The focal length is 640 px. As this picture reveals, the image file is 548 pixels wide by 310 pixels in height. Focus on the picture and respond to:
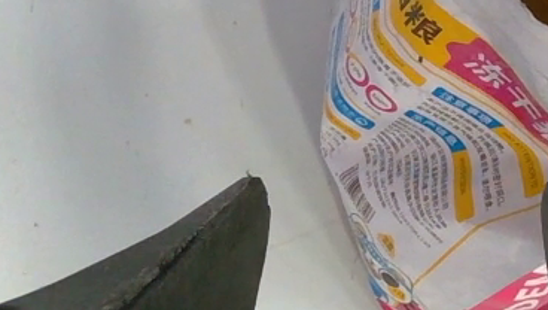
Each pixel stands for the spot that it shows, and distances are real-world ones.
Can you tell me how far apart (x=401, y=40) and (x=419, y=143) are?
80mm

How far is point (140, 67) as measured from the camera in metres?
0.509

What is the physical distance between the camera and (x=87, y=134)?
0.498 m

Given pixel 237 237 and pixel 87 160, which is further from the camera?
pixel 87 160

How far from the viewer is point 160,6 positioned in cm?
52.0

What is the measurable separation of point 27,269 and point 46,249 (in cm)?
1.7

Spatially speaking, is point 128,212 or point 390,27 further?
point 128,212

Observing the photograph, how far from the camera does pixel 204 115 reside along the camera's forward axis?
496 mm

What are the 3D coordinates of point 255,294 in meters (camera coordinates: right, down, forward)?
(-0.003, 0.031, 0.147)

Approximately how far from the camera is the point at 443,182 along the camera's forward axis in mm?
294

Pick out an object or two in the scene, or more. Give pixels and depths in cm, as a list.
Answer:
- bag (471, 131): 28.3 cm

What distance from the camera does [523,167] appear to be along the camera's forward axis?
265 millimetres

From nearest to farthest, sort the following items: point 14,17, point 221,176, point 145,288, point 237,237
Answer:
point 145,288 < point 237,237 < point 221,176 < point 14,17

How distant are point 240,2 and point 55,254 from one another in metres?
0.226

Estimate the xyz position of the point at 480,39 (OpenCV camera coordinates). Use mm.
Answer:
(73, -41, 217)

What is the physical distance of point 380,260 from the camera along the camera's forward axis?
1.217 feet

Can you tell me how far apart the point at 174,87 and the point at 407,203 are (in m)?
0.248

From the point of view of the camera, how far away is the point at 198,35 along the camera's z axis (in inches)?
20.17
